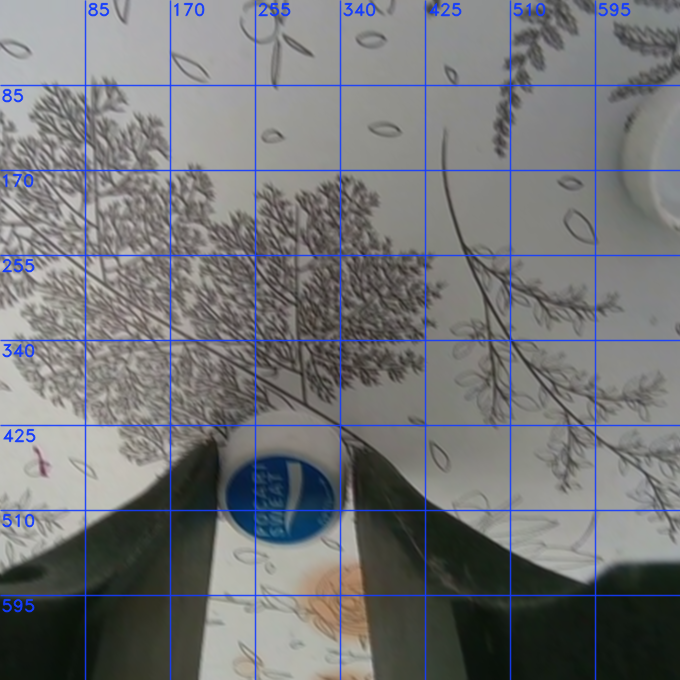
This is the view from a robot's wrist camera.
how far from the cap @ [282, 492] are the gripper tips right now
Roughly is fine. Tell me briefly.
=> Right now, the cap @ [282, 492] is 17 millimetres from the gripper tips.
